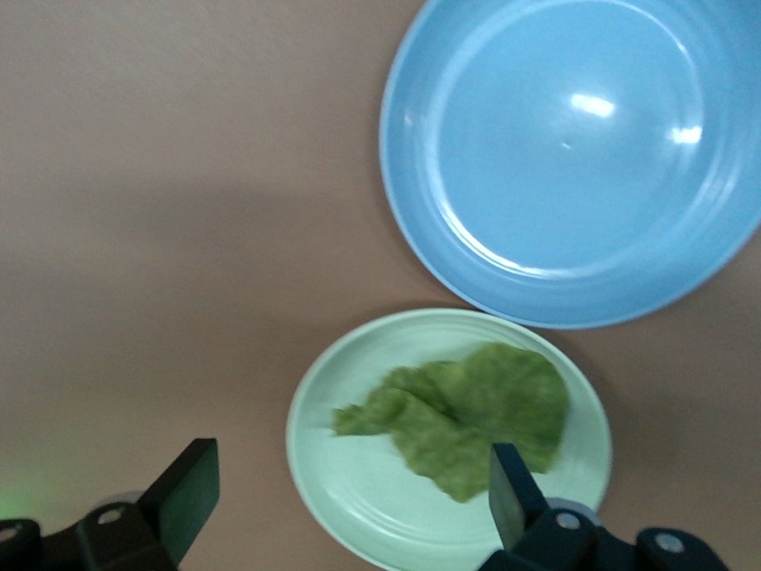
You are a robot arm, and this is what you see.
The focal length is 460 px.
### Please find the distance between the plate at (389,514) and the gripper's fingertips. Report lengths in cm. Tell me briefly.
Looks like 18.0 cm.

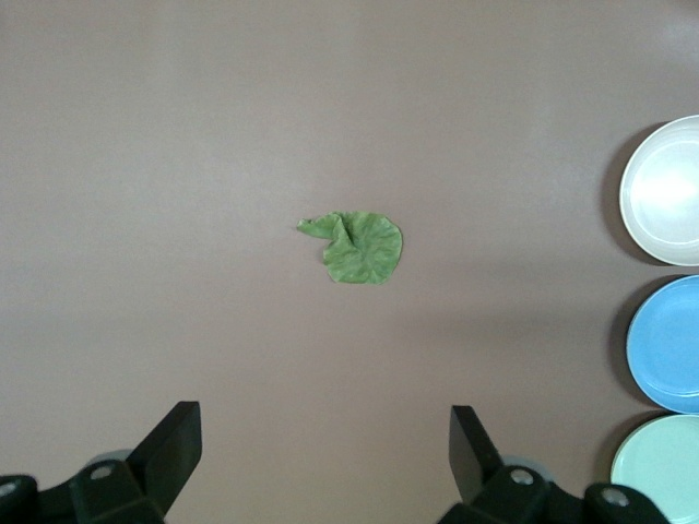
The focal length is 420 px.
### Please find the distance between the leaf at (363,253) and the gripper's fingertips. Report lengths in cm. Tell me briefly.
Looks like 44.4 cm.

